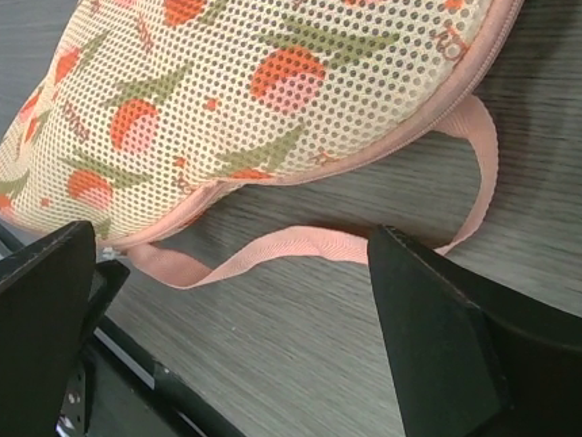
Depth-wise, along the approach, the bag near 305,12 lies in front of the fingers by 2.7 inches.
From the fingertips, the distance to the pink loop strap near 177,269 comes to 5.6 inches.
The lateral correction needed for the bag near 305,12 is to the right.
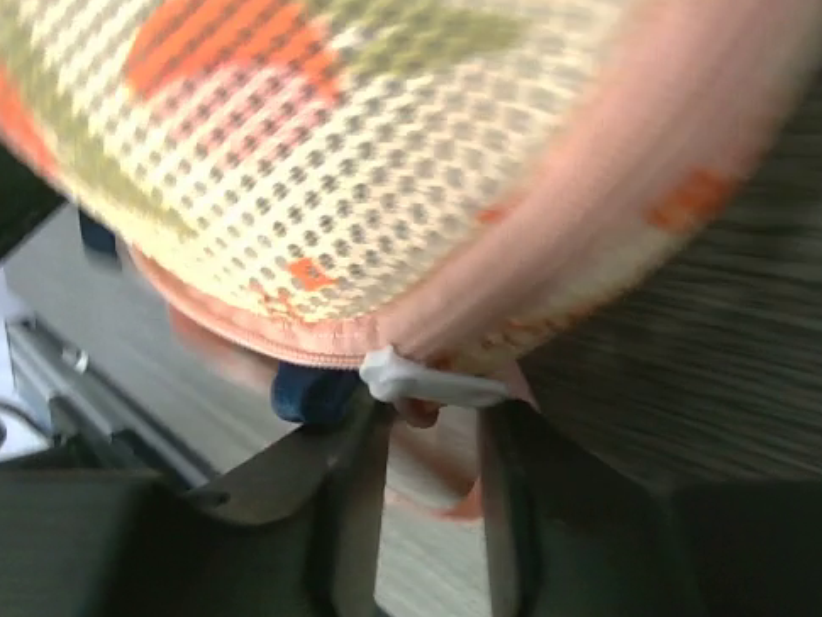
From the fingertips, the distance to the bag near 419,127 comes to 3.1 inches.
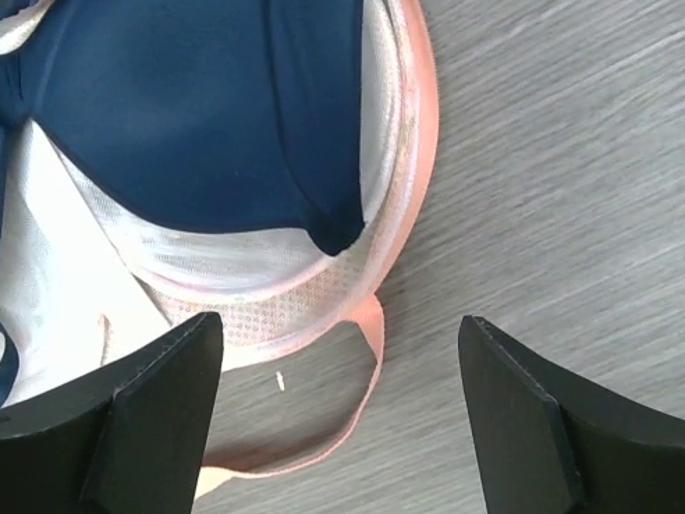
From the fingertips, the distance to the navy bra near 194,71 comes to 4.1 inches.
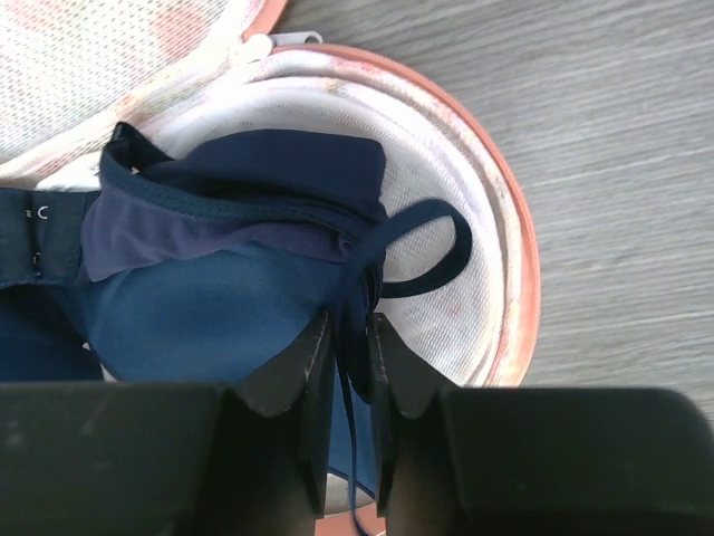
From the fingertips, the distance to the laundry bag near 192,72 comes to 4.1 inches.
